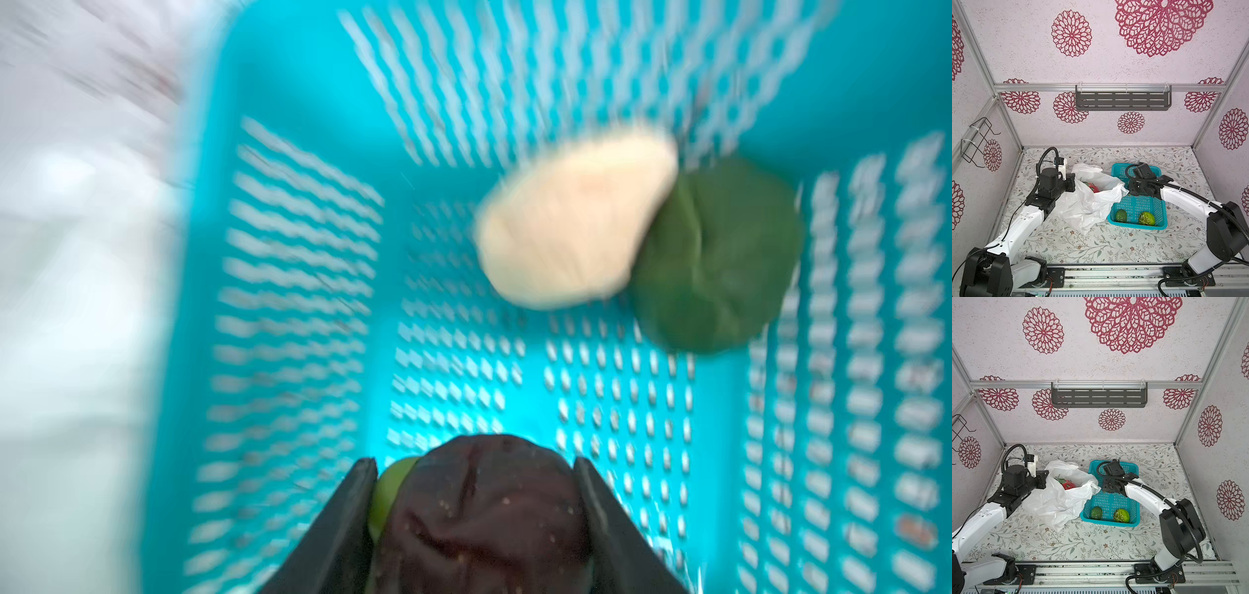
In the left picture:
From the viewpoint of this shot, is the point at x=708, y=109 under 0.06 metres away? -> no
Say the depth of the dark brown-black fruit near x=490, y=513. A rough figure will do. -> 0.07 metres
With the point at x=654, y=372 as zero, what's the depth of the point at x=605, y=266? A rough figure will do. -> -0.05 metres
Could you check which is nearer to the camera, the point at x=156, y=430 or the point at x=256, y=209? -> the point at x=156, y=430
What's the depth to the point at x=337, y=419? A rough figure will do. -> 0.19 metres
